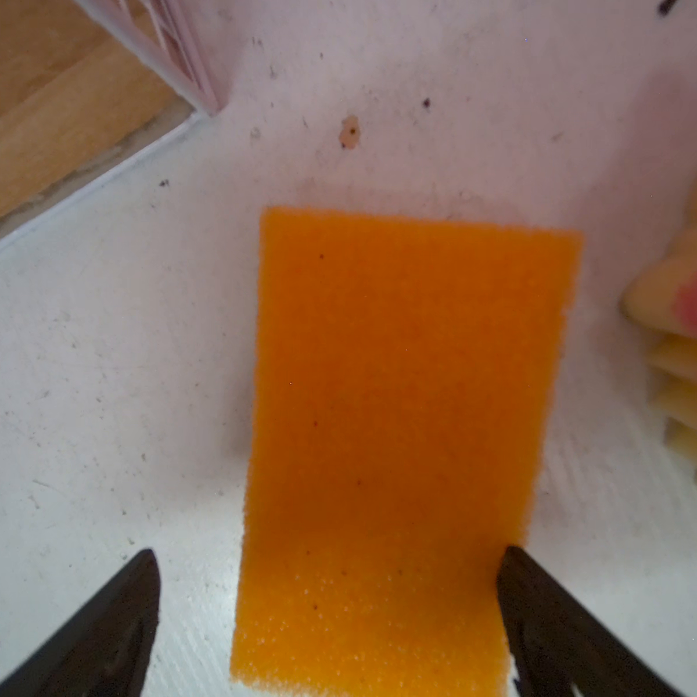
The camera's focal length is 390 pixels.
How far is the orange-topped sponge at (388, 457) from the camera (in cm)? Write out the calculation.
Physical size ≈ 7.1 cm
Endpoints: (252, 447), (538, 470)
Size in the image = sqrt((538 - 252)^2 + (470 - 447)^2) = 287 px
Distance = focal length * physical size / size in the image = 390 * 7.1 / 287 = 9.6 cm
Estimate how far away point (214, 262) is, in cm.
11.8
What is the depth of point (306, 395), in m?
0.10
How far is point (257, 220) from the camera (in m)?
0.11
